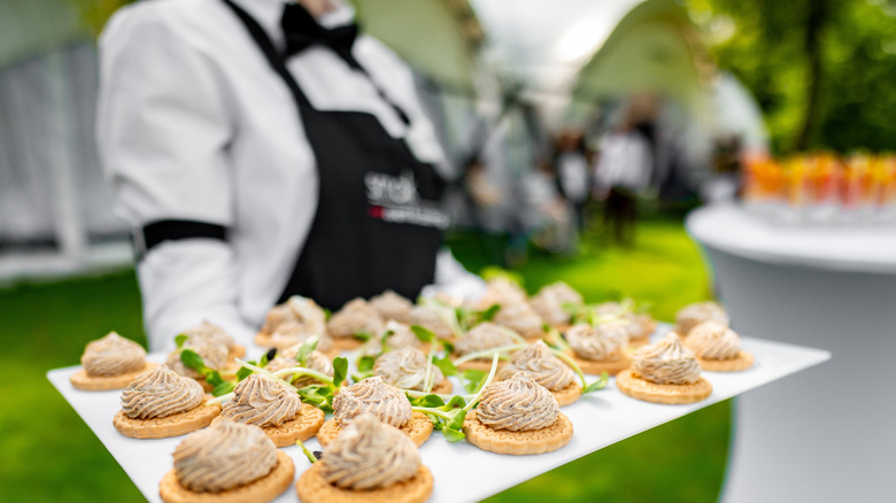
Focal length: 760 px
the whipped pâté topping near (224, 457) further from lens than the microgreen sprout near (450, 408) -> No
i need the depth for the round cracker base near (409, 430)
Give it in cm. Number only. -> 34.0
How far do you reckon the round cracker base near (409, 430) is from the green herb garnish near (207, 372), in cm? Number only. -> 12.4
